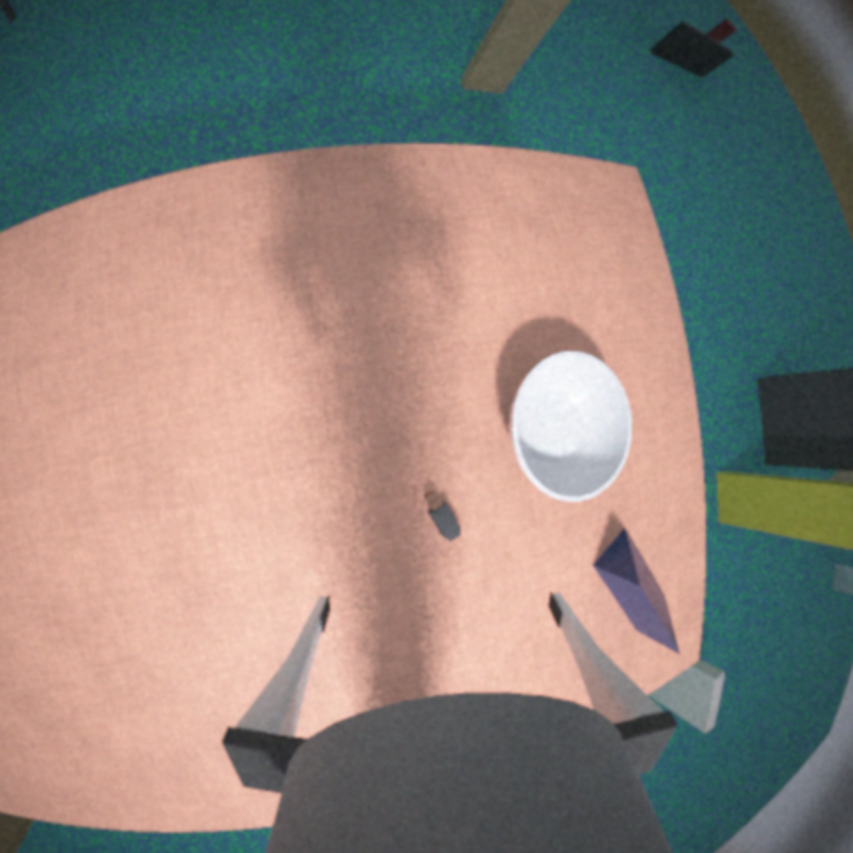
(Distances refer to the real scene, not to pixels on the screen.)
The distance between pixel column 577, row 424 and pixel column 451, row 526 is 14 cm.
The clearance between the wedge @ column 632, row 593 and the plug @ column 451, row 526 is 14 cm.
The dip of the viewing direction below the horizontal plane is 74 deg.
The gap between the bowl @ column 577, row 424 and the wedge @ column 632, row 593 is 7 cm.
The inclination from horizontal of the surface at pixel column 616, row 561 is 90 deg.
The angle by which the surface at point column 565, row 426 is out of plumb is 90 deg.
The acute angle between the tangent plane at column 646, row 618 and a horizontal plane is 89 deg.
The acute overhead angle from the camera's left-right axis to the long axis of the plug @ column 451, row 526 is 59 deg.
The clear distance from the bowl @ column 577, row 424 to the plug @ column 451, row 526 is 6 cm.
